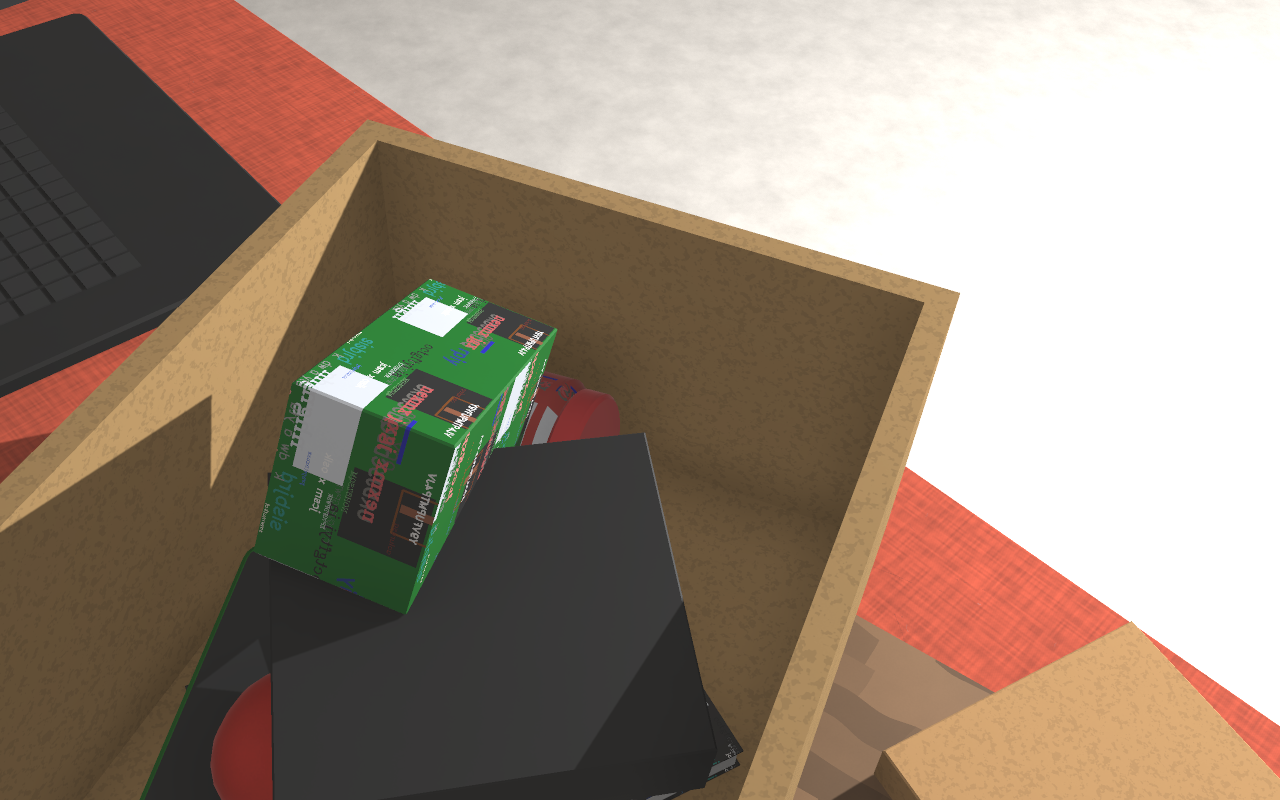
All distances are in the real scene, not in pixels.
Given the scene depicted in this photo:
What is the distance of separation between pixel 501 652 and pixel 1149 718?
1.041ft

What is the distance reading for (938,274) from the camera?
1881mm

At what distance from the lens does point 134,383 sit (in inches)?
19.38

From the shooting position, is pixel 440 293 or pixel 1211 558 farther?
pixel 1211 558

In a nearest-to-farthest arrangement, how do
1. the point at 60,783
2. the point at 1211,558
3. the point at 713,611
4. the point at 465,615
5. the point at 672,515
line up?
the point at 465,615 < the point at 60,783 < the point at 713,611 < the point at 672,515 < the point at 1211,558

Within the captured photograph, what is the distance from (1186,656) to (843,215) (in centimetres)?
84.7

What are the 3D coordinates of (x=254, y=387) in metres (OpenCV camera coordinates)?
(-0.177, -0.006, 0.575)

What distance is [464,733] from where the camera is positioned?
0.432 m

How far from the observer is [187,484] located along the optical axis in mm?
548

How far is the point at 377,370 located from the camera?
45.7 centimetres

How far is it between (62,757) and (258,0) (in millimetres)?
2058

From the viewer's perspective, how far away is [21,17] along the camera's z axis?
98.4cm

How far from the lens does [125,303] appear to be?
75.1 centimetres

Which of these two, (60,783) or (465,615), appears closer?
(465,615)

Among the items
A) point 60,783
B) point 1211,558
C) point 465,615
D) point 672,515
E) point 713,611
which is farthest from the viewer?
point 1211,558

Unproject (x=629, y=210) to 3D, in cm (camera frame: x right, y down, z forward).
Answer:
(-0.5, -8.8, 58.3)

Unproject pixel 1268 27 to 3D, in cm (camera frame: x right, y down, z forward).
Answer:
(122.7, -72.7, 244.5)

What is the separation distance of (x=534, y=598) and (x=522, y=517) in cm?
3.5

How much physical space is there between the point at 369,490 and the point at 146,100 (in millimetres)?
578

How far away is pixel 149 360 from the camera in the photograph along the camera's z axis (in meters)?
0.501

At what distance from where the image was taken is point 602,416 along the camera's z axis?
0.624m

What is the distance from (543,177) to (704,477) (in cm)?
19.2
